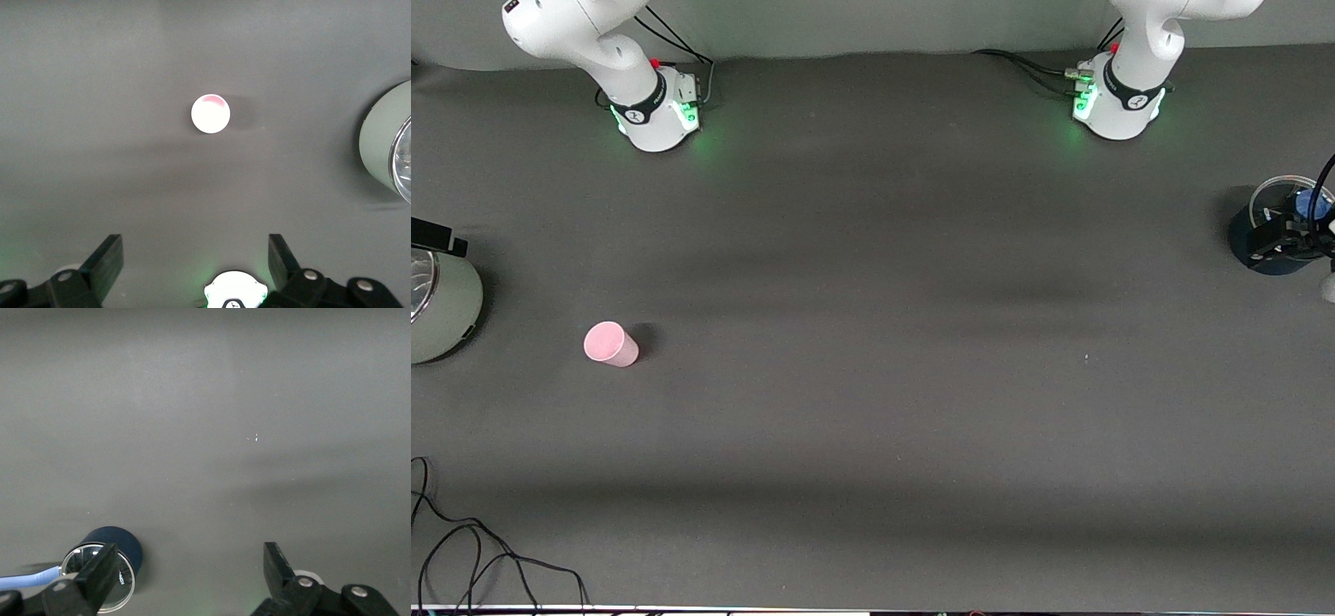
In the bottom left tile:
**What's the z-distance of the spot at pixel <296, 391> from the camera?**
20.8 inches

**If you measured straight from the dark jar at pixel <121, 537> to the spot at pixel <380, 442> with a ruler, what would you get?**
25.0 inches

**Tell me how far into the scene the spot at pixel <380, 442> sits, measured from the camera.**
21.6 inches

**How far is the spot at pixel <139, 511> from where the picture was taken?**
24.0 inches

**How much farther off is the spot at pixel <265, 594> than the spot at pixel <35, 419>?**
3.7 inches

